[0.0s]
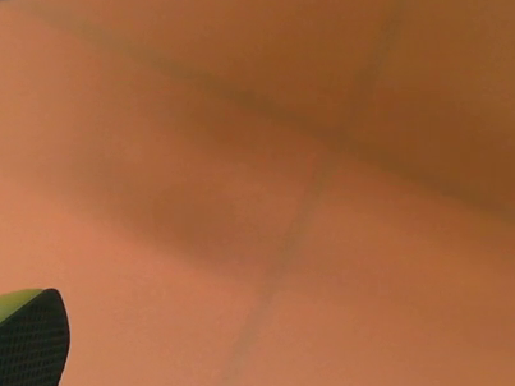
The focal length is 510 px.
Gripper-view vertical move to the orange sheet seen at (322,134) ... Up.
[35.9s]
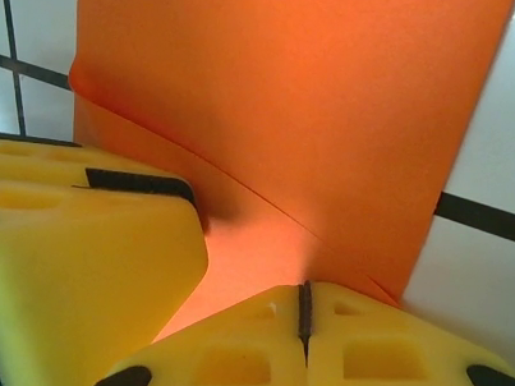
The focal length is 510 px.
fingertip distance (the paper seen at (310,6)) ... 55 mm.
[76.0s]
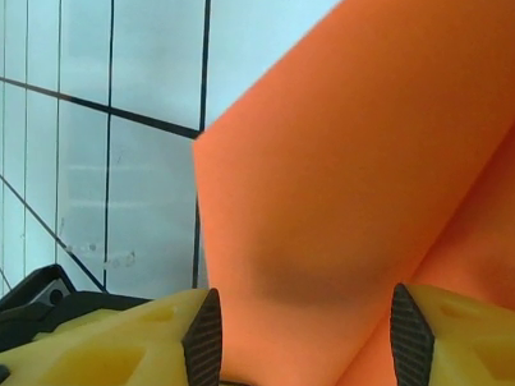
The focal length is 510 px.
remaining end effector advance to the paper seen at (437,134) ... 14 mm.
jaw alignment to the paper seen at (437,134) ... Right: 24 mm; up: 30 mm.
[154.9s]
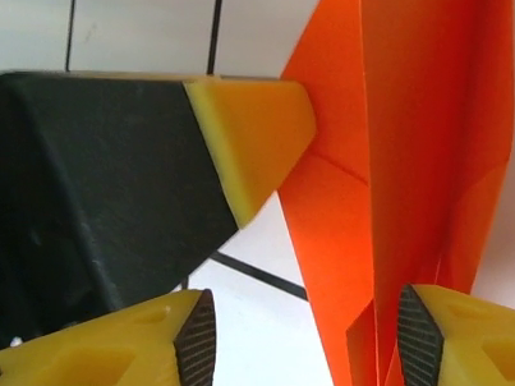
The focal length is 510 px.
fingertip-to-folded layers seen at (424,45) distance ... 60 mm.
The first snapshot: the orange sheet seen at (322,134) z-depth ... 122 mm.
